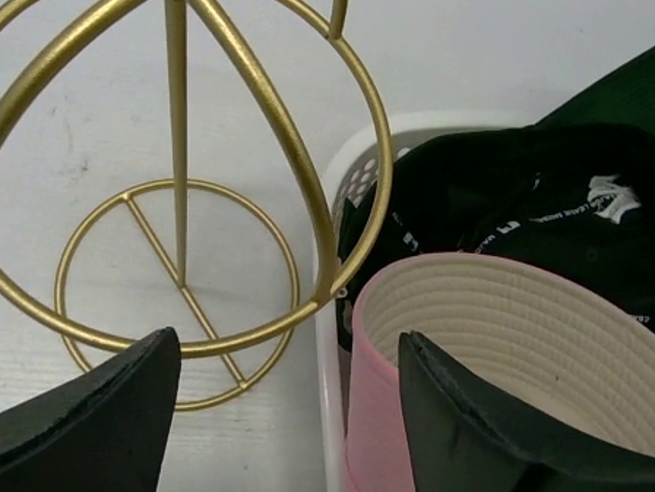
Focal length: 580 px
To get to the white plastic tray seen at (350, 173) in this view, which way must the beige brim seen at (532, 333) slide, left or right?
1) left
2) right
1)
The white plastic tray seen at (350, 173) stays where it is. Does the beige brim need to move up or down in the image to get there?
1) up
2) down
1)
